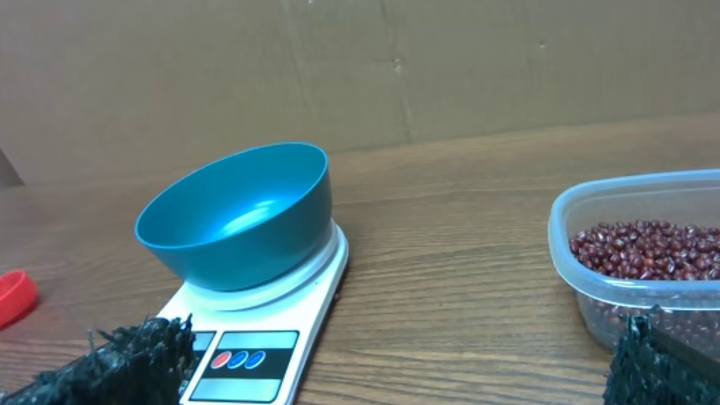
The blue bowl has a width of 5 inches.
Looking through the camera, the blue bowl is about 12 inches away.
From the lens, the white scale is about 13 inches away.
